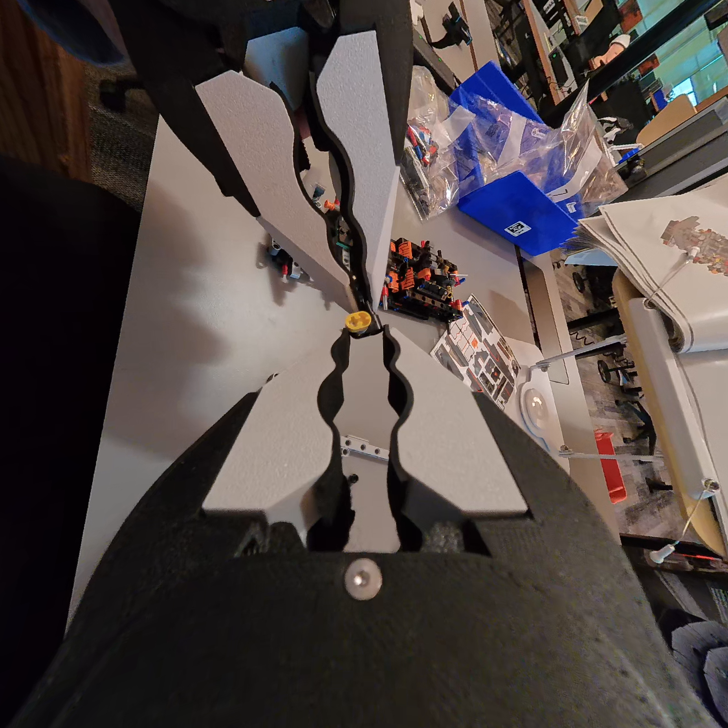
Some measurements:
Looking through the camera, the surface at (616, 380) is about 3379 millimeters away.
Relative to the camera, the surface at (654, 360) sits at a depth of 338 millimeters.
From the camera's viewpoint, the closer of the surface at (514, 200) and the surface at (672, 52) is the surface at (514, 200).
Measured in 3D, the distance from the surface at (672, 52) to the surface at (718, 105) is 6897 millimeters.
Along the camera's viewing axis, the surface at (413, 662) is 42 millimeters out.
